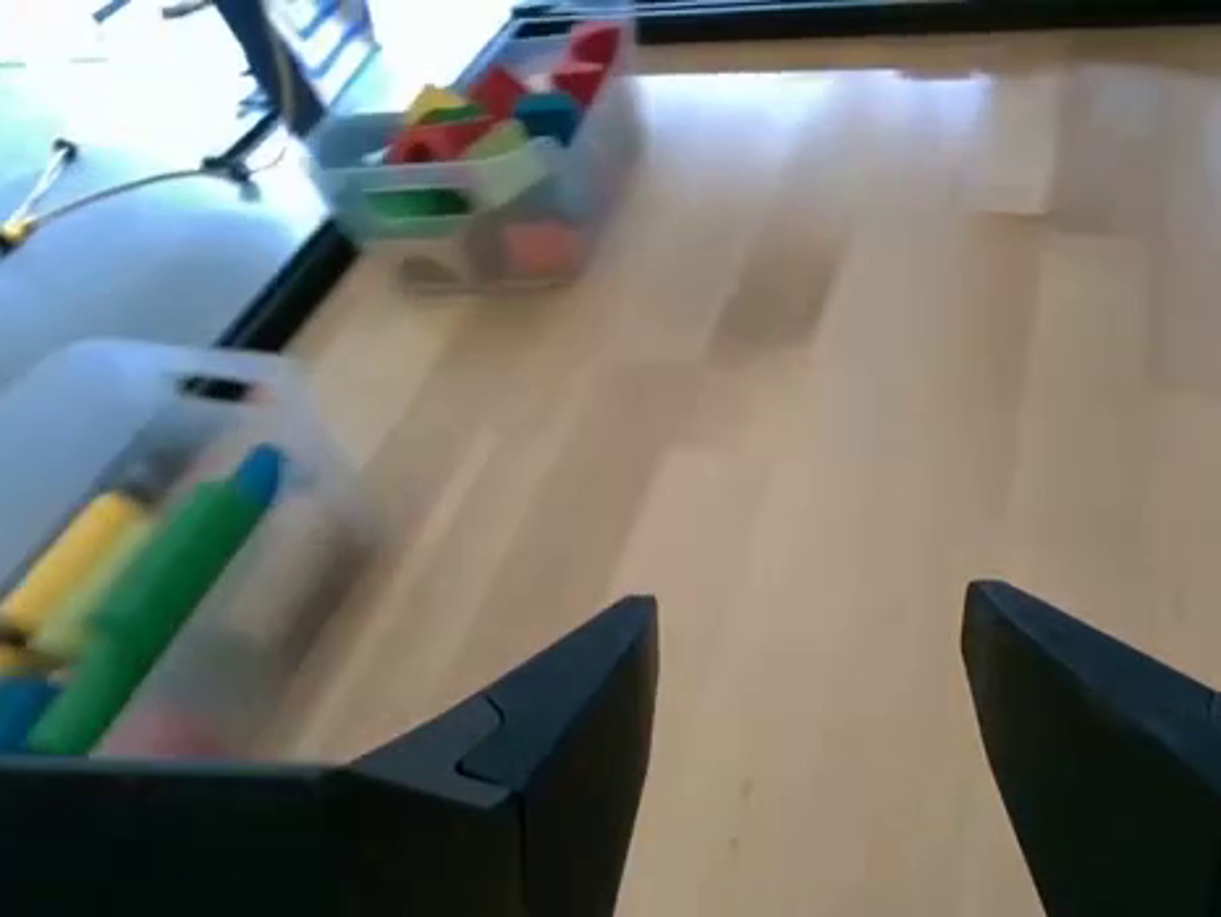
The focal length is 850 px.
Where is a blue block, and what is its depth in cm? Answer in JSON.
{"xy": [548, 113], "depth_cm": 43.3}
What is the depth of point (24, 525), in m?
0.354
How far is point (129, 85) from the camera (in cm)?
315.2
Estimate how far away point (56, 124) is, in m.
3.045
